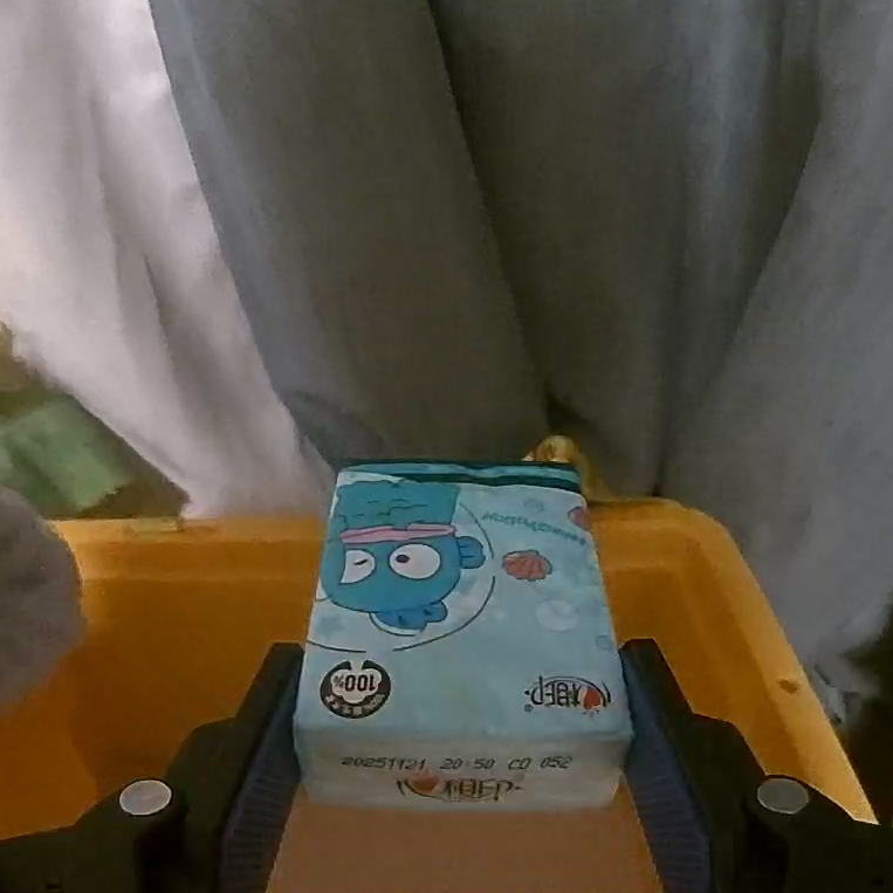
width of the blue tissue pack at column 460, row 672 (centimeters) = 4.8
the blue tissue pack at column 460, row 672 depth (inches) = 4.1
